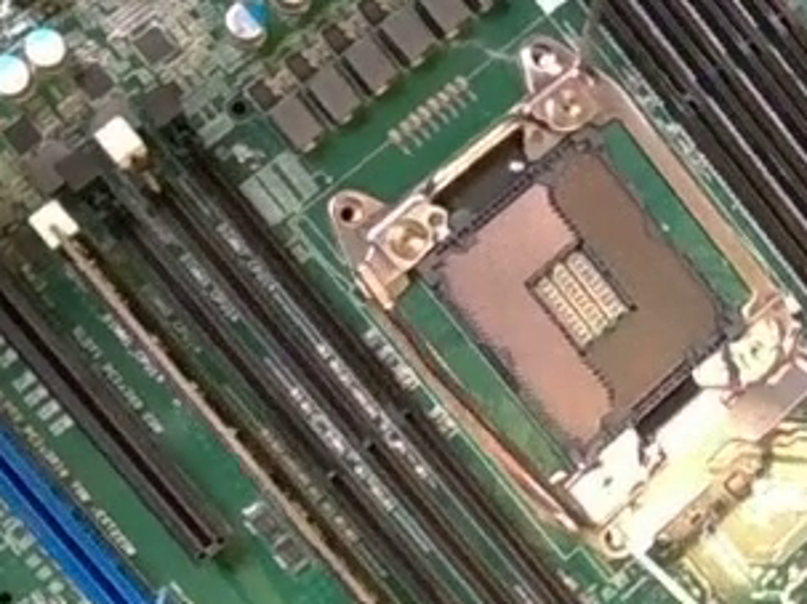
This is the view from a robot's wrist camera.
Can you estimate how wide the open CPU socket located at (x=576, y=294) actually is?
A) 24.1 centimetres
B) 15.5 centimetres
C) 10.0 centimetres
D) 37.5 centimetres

C

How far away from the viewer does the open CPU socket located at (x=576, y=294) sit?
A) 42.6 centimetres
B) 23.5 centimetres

B

